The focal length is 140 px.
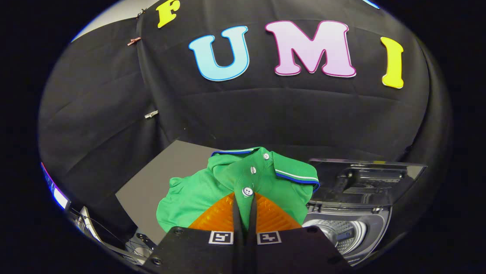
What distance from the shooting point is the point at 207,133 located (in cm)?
109.7

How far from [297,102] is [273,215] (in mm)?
682

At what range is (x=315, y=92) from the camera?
59.4 centimetres

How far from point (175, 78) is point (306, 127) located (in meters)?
0.955

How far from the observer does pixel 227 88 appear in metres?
0.776

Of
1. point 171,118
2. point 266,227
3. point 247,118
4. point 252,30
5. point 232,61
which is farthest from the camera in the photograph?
point 171,118

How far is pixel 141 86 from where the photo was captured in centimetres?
95.2

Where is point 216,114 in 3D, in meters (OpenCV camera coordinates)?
(-0.178, -0.173, 0.932)

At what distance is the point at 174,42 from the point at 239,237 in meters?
1.101

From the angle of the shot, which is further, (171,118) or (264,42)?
(171,118)

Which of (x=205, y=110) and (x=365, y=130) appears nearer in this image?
(x=365, y=130)

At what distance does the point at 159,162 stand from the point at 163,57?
90.5 cm

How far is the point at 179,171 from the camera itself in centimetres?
37.3

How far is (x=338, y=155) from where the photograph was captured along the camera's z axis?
2.433ft

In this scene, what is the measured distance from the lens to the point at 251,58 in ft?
2.007

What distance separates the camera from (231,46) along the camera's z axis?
59.8 cm

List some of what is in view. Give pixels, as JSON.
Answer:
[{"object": "green polo shirt", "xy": [191, 196]}, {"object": "open grey top-loading washing machine", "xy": [349, 231]}]

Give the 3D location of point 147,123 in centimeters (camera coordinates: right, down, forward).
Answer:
(-85.5, -13.6, 106.9)
